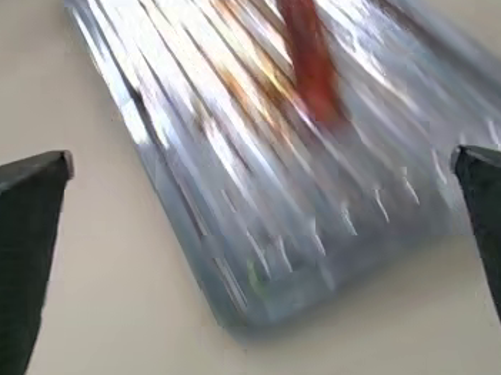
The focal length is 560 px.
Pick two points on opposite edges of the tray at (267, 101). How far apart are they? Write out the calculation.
Actual span ≈ 14.8 cm
Opposite edges: (145, 163), (438, 15)
Span in pixels = √((438 - 145)² + (163 - 15)²) = 328 px
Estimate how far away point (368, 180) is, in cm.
20.5
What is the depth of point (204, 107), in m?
0.24
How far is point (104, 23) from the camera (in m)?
0.29
